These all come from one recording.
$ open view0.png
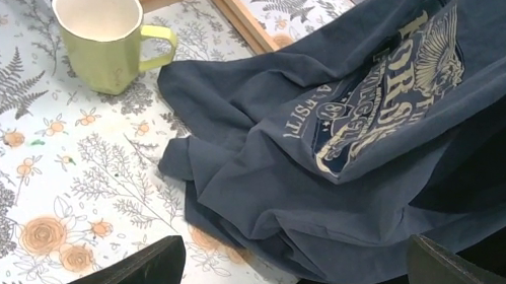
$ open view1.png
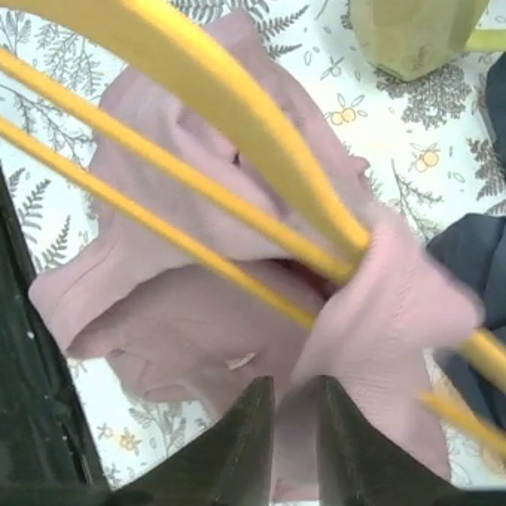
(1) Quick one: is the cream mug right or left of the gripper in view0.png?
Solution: Left.
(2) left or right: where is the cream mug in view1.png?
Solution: Right.
